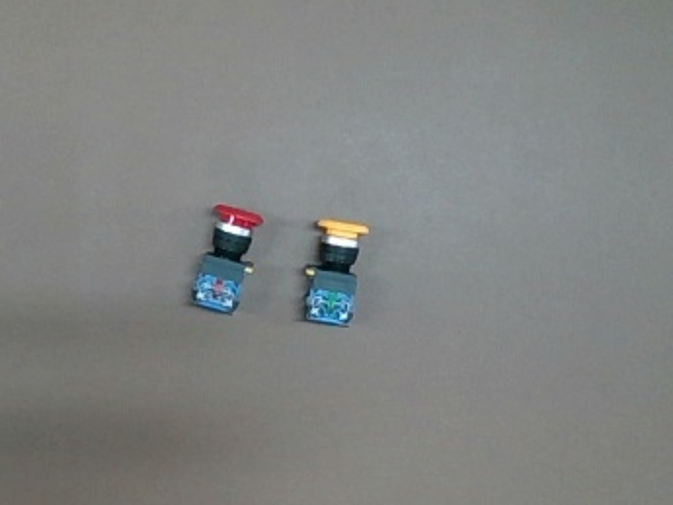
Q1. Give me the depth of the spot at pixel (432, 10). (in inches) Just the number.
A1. 23.4

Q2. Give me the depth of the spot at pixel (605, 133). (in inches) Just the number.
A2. 24.1

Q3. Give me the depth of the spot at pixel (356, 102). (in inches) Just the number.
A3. 23.2

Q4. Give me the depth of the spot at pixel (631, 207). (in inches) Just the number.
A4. 24.2

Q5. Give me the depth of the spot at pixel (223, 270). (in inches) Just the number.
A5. 21.9

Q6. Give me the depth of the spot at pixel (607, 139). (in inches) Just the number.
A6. 24.1

